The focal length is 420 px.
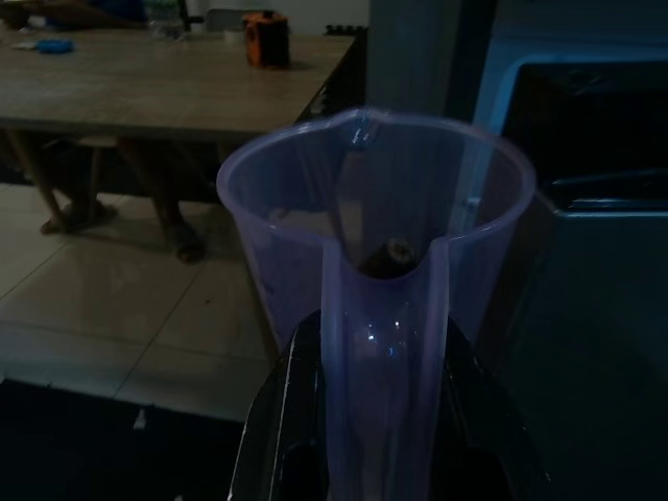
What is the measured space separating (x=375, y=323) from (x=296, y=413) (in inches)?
0.89

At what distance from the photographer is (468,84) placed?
11.49 inches

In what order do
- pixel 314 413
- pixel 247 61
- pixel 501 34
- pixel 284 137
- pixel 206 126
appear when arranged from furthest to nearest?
1. pixel 247 61
2. pixel 206 126
3. pixel 501 34
4. pixel 284 137
5. pixel 314 413

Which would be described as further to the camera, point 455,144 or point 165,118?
point 165,118

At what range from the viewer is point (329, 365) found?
0.075 m

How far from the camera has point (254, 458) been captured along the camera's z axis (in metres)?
0.063

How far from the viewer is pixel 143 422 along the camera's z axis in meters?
1.015

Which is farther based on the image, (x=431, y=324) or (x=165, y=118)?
(x=165, y=118)

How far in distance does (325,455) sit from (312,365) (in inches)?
0.58

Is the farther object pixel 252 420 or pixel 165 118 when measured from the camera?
pixel 165 118

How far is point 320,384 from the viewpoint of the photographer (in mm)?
72

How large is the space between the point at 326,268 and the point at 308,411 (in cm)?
2.9

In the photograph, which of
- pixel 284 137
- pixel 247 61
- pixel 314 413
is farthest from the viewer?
pixel 247 61

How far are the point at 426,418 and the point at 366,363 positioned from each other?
0.014 meters

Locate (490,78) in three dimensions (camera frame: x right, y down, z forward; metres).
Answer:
(0.108, -0.114, 0.288)

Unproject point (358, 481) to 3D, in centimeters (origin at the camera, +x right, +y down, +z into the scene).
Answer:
(0.5, 4.6, 8.2)

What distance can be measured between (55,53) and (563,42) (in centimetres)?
106.4

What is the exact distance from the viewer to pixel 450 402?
69mm

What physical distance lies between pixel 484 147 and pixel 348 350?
0.095m

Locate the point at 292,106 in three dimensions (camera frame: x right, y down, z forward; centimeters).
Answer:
(-6.1, -21.6, 65.9)

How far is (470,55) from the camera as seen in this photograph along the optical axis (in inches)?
11.01

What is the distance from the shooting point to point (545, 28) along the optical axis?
0.260 metres

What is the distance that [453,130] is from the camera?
14.2 cm
